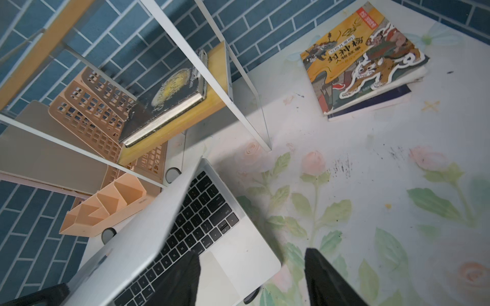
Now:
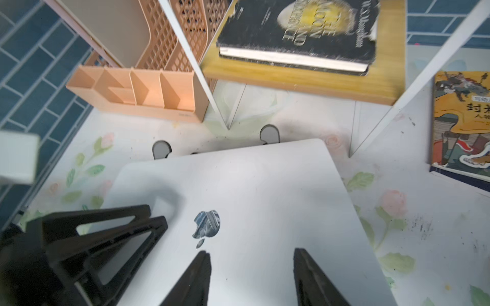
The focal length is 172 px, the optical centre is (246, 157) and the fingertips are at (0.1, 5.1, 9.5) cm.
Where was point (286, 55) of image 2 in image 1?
[156, 120]
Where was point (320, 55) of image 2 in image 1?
[172, 107]
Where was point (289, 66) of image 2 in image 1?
[164, 125]
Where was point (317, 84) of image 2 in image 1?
[189, 123]
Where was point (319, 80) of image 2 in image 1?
[188, 120]
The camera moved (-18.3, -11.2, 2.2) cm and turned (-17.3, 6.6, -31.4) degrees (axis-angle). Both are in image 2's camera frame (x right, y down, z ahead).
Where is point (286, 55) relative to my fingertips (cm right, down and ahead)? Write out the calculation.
Match in image 1: (156, 120)
Lens distortion: small
Corrected for the turn = (156, 120) rotated by (17.3, -6.6, 31.4) degrees = (169, -4)
Disparity in x = 169 - 286 = -117 px
Pixels from centre = 169 - 246 = -77 px
Depth = (focal length * move right - pixels from centre * move ahead) / disparity = (172 * (-18.3) - (-77) * 2.2) / (-117) = (-3147.6 - (-169.4)) / (-117) = -2978.2 / (-117) = 25.5 cm
Right of the camera ~ 5.9 cm
Down from the camera ~ -14.1 cm
From the fingertips = (right, down, depth) - fingertips = (5.9, -14.1, 25.5) - (0.1, 5.1, 9.5) = (5.8, -19.2, 16.0) cm
If I closed now, would that point be between the fingertips? no
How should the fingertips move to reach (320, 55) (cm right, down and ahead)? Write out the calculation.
Match in image 1: (172, 107)
Lens distortion: small
Corrected for the turn = (172, 107) rotated by (17.3, -6.6, 31.4) degrees = (194, -8)
Disparity in x = 194 - 320 = -126 px
Pixels from centre = 194 - 246 = -52 px
Depth = (focal length * move right - pixels from centre * move ahead) / disparity = (172 * (-18.3) - (-52) * 2.2) / (-126) = (-3147.6 - (-114.4)) / (-126) = -3033.2 / (-126) = 24.1 cm
Right of the camera ~ 10.3 cm
Down from the camera ~ -13.3 cm
From the fingertips = (right, down, depth) - fingertips = (10.3, -13.3, 24.1) - (0.1, 5.1, 9.5) = (10.2, -18.4, 14.6) cm
If I closed now, would that point be between the fingertips? no
